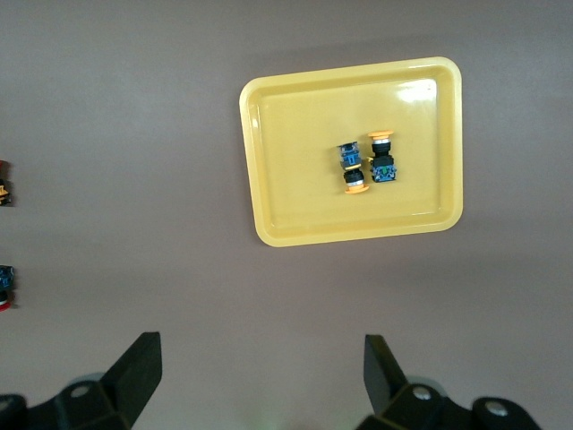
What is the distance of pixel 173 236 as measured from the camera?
1.968 feet

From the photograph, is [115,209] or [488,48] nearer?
[488,48]

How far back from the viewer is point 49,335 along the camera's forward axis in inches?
25.41

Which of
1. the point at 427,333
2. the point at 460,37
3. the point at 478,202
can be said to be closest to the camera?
the point at 460,37

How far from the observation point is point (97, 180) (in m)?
0.583

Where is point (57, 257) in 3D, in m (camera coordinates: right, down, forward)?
(-0.412, 0.073, 0.613)

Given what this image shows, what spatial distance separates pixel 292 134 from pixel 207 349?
41.9cm

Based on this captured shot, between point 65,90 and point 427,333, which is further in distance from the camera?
point 427,333

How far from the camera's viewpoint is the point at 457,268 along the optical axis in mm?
596

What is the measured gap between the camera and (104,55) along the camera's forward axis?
0.542 m

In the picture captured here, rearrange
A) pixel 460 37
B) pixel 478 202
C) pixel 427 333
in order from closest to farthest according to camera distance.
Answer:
pixel 460 37
pixel 478 202
pixel 427 333

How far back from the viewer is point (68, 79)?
550 mm

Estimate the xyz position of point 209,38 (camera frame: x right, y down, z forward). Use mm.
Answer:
(-123, -276, 533)

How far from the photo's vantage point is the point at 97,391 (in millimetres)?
106

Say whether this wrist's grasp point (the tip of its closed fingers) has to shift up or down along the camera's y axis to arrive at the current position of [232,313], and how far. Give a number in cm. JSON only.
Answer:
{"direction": "down", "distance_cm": 11.5}

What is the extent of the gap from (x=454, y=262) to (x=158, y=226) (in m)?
0.513

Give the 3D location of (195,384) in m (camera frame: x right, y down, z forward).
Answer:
(-0.178, 0.322, 0.658)

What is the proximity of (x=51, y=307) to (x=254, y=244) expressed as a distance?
0.400 metres

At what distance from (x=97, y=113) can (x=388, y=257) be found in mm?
540

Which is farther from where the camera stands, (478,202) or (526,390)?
(526,390)

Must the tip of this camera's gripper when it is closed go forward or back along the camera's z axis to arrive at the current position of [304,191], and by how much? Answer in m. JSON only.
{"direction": "forward", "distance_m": 0.414}

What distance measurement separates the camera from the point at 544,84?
532mm

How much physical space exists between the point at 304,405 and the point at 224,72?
24.21 inches

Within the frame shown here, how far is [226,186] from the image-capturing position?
580 millimetres

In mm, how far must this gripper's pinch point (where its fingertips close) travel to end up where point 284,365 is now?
528

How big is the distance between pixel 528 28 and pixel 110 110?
2.169ft

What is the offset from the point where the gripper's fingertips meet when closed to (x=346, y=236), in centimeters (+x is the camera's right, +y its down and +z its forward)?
(10.4, -2.8, 40.3)
